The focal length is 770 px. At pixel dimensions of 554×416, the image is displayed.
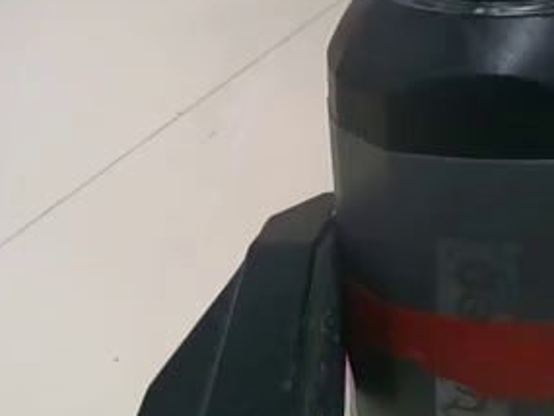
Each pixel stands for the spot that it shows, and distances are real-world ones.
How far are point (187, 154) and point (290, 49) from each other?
0.114m

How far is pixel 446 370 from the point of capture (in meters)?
0.078

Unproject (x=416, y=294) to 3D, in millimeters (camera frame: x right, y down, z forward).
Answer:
(14, 9, 75)

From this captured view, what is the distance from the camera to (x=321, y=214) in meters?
0.087

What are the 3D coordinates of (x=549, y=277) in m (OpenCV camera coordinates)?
(0.025, 0.007, 0.069)

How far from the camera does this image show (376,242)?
76 millimetres

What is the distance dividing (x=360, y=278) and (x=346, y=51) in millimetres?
24

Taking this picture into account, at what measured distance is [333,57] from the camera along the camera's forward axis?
78mm

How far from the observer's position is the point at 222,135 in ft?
1.261

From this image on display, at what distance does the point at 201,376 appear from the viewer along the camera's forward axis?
6.9 centimetres

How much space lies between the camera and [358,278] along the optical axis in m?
0.080

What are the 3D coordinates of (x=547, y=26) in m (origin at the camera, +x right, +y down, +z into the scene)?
(0.024, -0.016, 0.065)

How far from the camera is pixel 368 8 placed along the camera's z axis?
0.247ft

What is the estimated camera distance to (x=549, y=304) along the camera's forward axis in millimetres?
71
